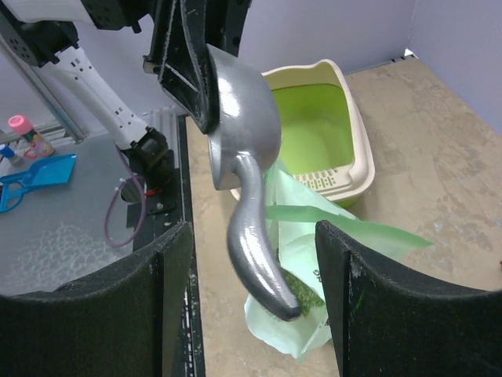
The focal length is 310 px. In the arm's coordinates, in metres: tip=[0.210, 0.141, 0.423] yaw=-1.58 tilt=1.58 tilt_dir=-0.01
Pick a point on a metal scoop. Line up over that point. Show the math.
Metal scoop: pixel (245, 140)
Spot straight below the gripper: (253, 225)
Offset right in the image ~ -0.002 m
Offset up in the image ~ 0.049 m
Image right, in the arm's axes = (cos(yaw), sin(yaw)) = (cos(-1.58), sin(-1.58)) = (-0.009, -1.000)
Image up, in the arm's axes = (-sin(yaw), cos(yaw)) = (1.000, -0.009)
Move = offset right * image right + offset up * image up = -0.002 * (-0.009, -1.000) + 0.049 * (1.000, -0.009) = (0.049, 0.002) m
Target = tip + move = (0.210, 0.141) + (0.049, 0.002) = (0.259, 0.143) m
Distance to move = sqrt(0.049**2 + 0.002**2) = 0.049 m
Lined up before the move (within 0.02 m)? 0.049 >= 0.02, so no
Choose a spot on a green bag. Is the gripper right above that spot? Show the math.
Green bag: pixel (295, 207)
Spot straight below the gripper: (253, 225)
Offset right in the image ~ 0.018 m
Offset up in the image ~ 0.107 m
Image right, in the arm's axes = (cos(yaw), sin(yaw)) = (cos(-1.58), sin(-1.58)) = (-0.009, -1.000)
Image up, in the arm's axes = (-sin(yaw), cos(yaw)) = (1.000, -0.009)
Move = offset right * image right + offset up * image up = 0.018 * (-0.009, -1.000) + 0.107 * (1.000, -0.009) = (0.107, -0.019) m
Target = tip + move = (0.210, 0.141) + (0.107, -0.019) = (0.317, 0.122) m
Distance to move = sqrt(0.107**2 + (-0.019)**2) = 0.109 m
Lined up (within 0.02 m)? 0.109 >= 0.02, so no
